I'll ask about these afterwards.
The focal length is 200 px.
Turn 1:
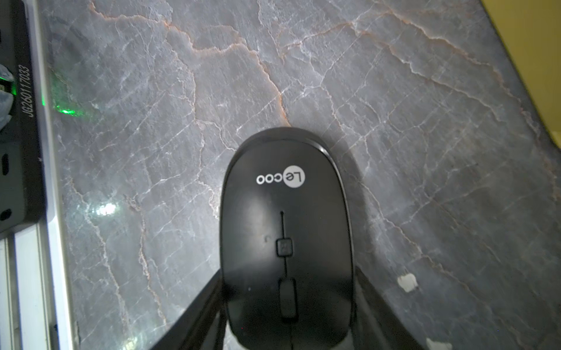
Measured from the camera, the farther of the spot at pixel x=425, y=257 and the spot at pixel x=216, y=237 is the spot at pixel x=216, y=237.
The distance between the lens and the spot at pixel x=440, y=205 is 3.9 inches.
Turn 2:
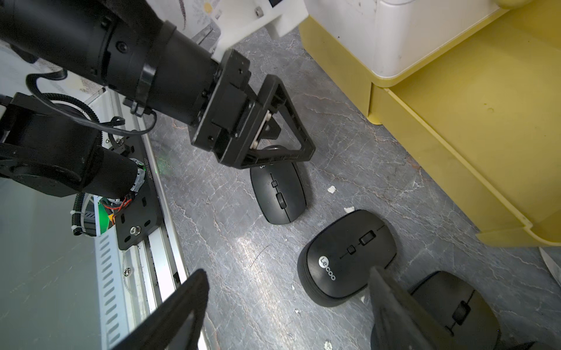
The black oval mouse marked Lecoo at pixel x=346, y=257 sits 6.9 inches from the camera.
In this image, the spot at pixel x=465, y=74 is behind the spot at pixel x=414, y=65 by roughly 2.3 inches.
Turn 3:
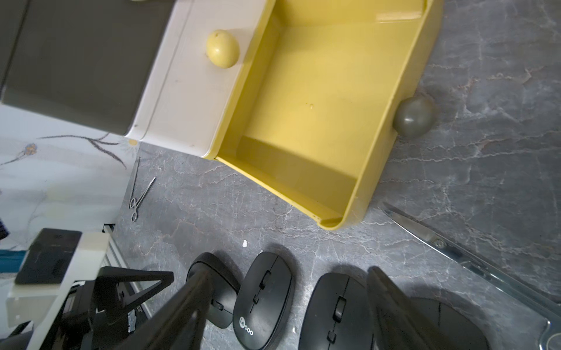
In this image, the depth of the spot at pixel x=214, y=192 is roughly 12.4 inches.
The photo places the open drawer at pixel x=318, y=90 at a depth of 9.1 inches.
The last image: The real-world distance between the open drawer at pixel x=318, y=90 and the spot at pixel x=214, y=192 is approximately 8.3 inches.
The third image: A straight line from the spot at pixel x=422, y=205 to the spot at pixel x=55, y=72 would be 10.3 inches long.
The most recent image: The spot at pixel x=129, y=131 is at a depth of 6.0 inches.
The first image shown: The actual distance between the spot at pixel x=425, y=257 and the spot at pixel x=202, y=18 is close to 7.8 inches.
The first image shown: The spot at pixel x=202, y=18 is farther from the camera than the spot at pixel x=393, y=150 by 1.5 inches.
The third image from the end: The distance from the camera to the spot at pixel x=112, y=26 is 6.3 inches.
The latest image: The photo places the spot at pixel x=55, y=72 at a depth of 4.5 inches.
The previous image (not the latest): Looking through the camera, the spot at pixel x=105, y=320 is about 10.0 inches away.
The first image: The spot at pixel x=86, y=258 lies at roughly 5.2 inches from the camera.
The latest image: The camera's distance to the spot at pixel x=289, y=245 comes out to 8.7 inches.
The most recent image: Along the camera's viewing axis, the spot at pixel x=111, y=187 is 21.5 inches out.
